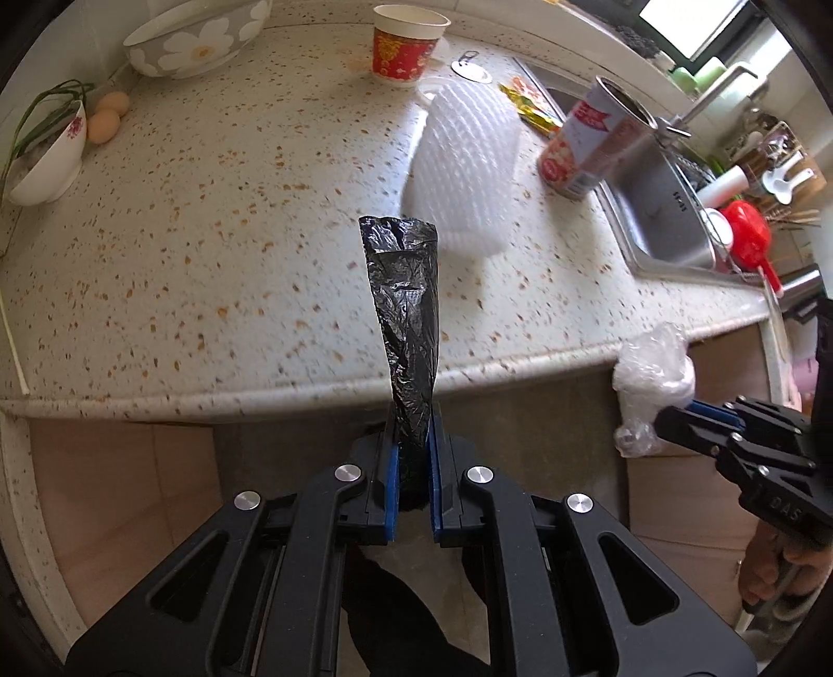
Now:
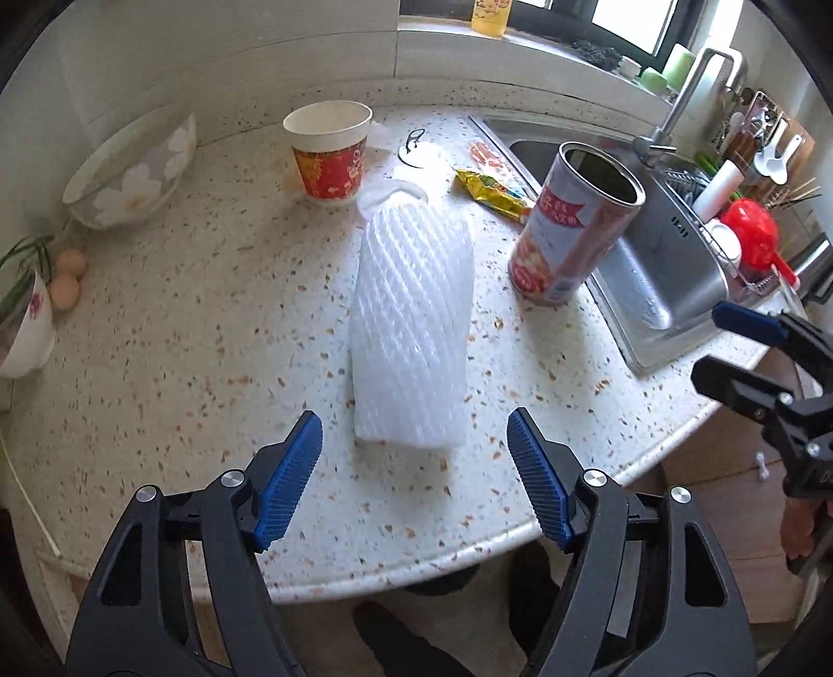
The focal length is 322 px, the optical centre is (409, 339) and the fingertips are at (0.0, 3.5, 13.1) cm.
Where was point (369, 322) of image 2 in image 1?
[444, 141]
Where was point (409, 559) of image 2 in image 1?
[441, 363]
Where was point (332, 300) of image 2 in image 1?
[391, 144]
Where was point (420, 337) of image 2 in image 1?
[486, 153]
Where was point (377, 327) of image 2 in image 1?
[451, 143]
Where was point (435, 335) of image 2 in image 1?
[497, 156]
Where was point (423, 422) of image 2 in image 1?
[482, 213]
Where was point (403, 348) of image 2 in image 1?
[472, 158]
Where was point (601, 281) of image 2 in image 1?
[610, 196]
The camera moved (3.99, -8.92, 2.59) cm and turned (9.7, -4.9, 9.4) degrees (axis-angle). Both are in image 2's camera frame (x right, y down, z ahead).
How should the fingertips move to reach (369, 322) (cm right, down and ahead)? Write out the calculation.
Match in image 1: (444, 141)
Lens distortion: too large to triangulate
Depth ≈ 16.8 cm
Right of the camera = (x − centre x) × depth / focal length = (369 − 409) × 16.8 / 322 = -2.1 cm
Down from the camera = (y − centre y) × depth / focal length = (322 − 339) × 16.8 / 322 = -0.9 cm
From the fingertips = (right, down, depth) − fingertips = (-2.1, -0.9, 16.8) − (0.0, 3.5, 13.1) = (-2.1, -4.4, 3.7) cm
Between the fingers? no
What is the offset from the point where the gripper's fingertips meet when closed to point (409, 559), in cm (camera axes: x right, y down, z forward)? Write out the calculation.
Match in image 1: (441, 363)
Lens distortion: too large to triangulate
Depth ≈ 15.9 cm
Right of the camera ≈ 0.0 cm
Down from the camera ≈ 13.1 cm
From the fingertips = (right, down, depth) − fingertips = (0.0, 13.1, 15.9) − (0.0, 3.5, 13.1) = (0.0, 9.6, 2.8) cm
Between the fingers? no
